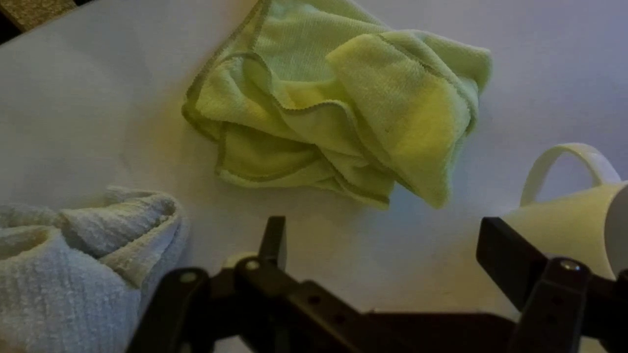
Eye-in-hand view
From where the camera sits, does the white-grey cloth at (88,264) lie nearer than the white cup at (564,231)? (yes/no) yes
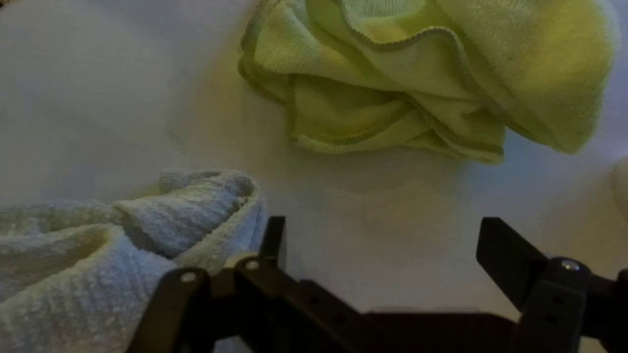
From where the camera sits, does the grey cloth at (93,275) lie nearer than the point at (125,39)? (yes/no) yes
